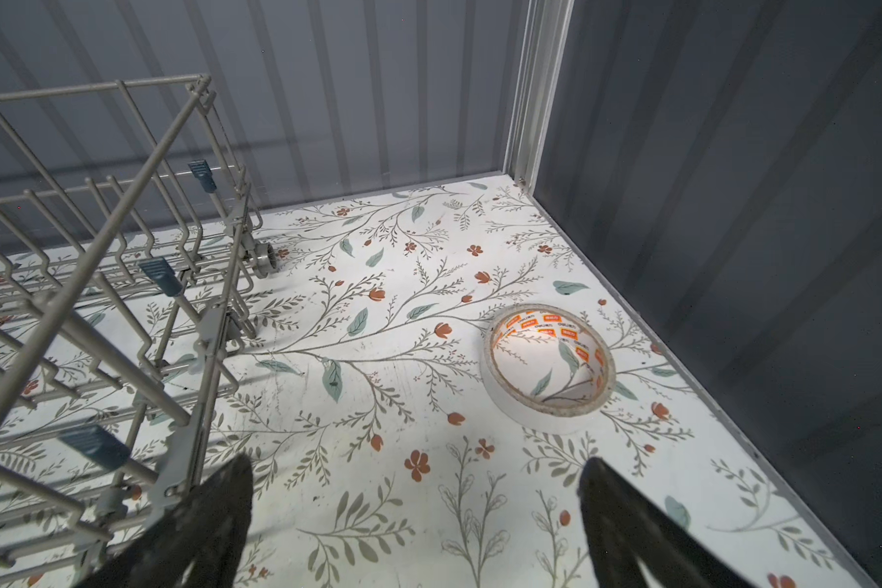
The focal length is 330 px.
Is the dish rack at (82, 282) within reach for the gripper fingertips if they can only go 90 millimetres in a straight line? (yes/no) No.
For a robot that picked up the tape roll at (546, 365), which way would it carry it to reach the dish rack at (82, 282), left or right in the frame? Left.
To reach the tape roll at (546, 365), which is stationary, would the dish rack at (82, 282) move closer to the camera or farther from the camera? Farther.
